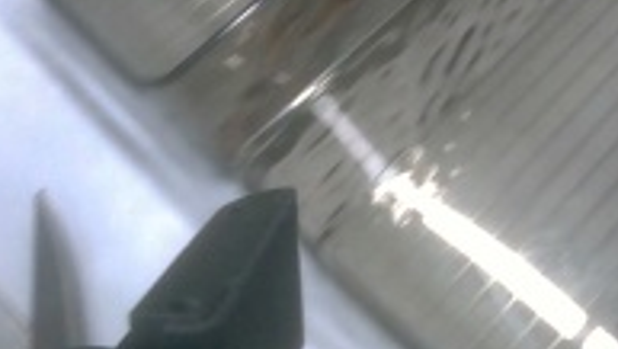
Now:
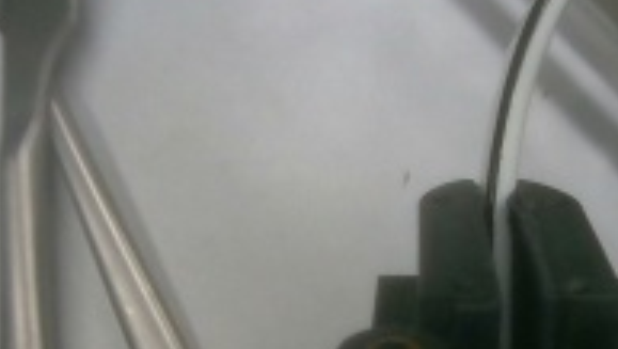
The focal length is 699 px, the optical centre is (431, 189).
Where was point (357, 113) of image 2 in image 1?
out of view
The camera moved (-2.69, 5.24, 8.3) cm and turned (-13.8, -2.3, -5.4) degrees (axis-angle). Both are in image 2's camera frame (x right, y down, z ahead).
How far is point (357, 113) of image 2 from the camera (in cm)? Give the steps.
Same point in image 1: out of view, so can't triangulate
Depth by eye ≈ 16.5 cm
